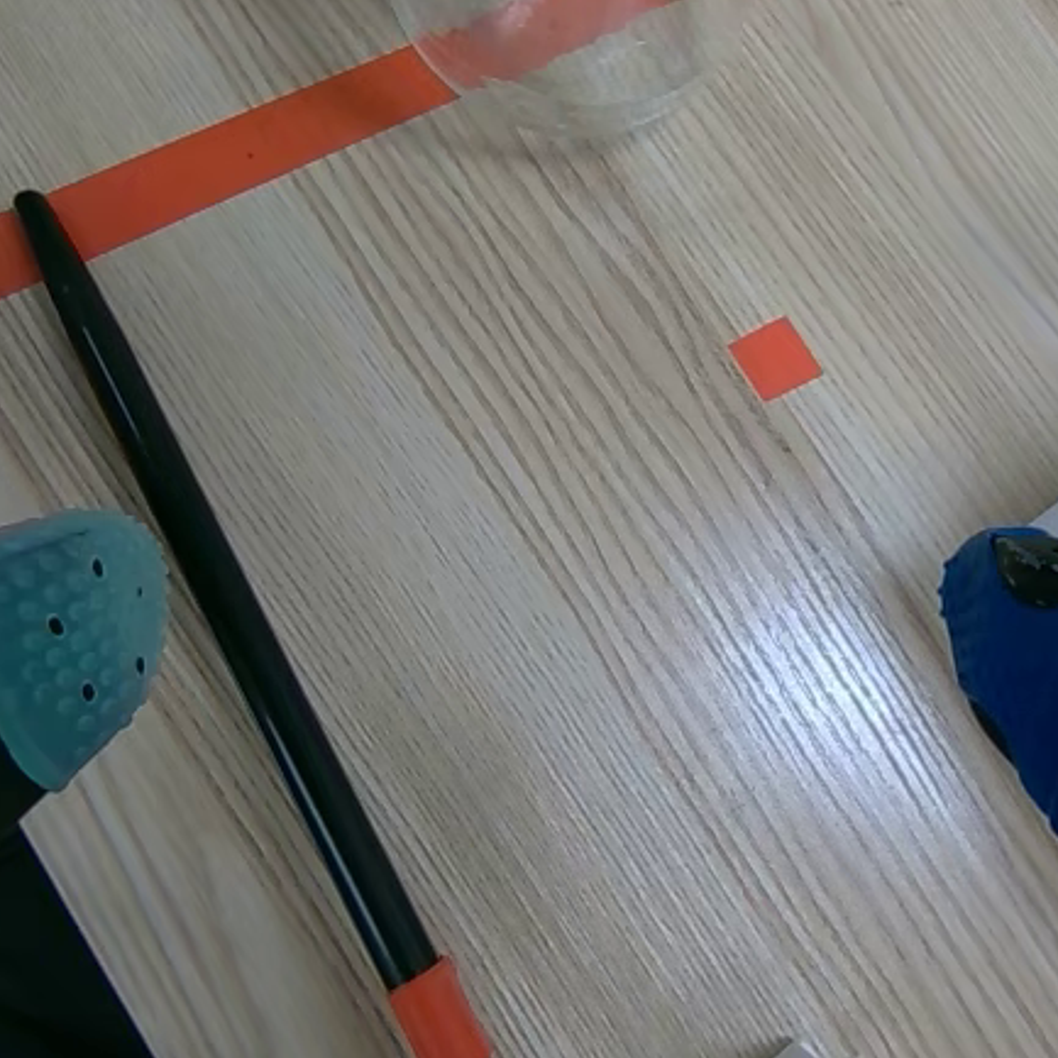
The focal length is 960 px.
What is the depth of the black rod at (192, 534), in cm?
22.2
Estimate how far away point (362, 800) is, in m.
0.21
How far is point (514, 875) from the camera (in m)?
0.22
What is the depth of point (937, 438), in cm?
26.1
